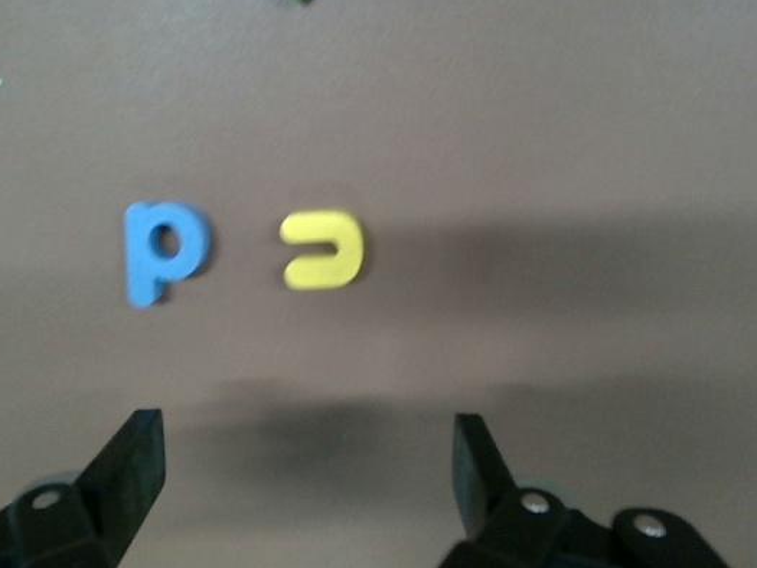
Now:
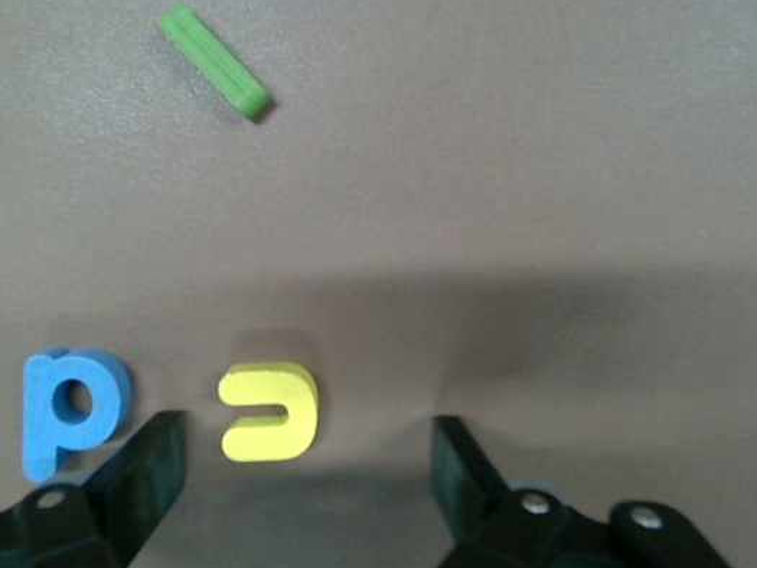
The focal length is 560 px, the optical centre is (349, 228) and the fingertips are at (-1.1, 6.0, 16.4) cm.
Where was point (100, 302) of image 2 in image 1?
[181, 162]
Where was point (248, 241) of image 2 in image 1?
[301, 108]
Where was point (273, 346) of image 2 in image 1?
[324, 195]
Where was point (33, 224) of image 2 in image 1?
[123, 99]
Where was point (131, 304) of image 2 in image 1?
[207, 164]
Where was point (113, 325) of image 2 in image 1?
[193, 181]
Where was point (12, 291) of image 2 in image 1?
[109, 156]
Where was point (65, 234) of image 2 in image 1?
[150, 107]
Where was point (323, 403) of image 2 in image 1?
[367, 241]
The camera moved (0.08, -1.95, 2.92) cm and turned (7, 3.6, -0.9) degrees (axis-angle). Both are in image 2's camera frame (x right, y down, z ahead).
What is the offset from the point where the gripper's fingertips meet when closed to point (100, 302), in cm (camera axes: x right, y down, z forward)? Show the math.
Same point in image 1: (181, 162)
Lens distortion: small
With the camera's turn undone = (181, 162) rotated by (-7, -3.6, 0.9) degrees = (144, 227)
Shift in y = 227 - 302 = -75 px
Pixels from centre = 227 - 228 = -1 px
Depth = (focal length · move down - pixels from centre · move ahead) / shift = (560 · (-1.95) - (-1) · 2.92) / (-75) = (-1092 - (-2.92)) / (-75) = -1089.08 / (-75) = 14.5 cm
Right of the camera = (x - centre x) · depth / focal length = (100 - 349) · 14.5 / 560 = -6.4 cm
Down from the camera = (y - centre y) · depth / focal length = (302 - 228) · 14.5 / 560 = 1.9 cm
From the fingertips = (right, down, depth) - fingertips = (-6.4, 1.9, 14.5) - (-1.1, 6.0, 16.4) = (-5.3, -4.1, -1.9) cm
Would closing now pinch that exact spot? no
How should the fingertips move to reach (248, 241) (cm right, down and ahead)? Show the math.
Same point in image 1: (301, 108)
Lens distortion: small
With the camera's turn undone = (301, 108) rotated by (-7, -3.6, 0.9) degrees = (268, 176)
Shift in y = 176 - 241 = -65 px
Pixels from centre = 176 - 228 = -52 px
Depth = (focal length · move down - pixels from centre · move ahead) / shift = (560 · (-1.95) - (-52) · 2.92) / (-65) = (-1092 - (-151.84)) / (-65) = -940.16 / (-65) = 14.5 cm
Right of the camera = (x - centre x) · depth / focal length = (248 - 349) · 14.5 / 560 = -2.6 cm
Down from the camera = (y - centre y) · depth / focal length = (241 - 228) · 14.5 / 560 = 0.3 cm
From the fingertips = (right, down, depth) - fingertips = (-2.6, 0.3, 14.5) - (-1.1, 6.0, 16.4) = (-1.5, -5.7, -1.9) cm
Would closing now pinch that exact spot? no
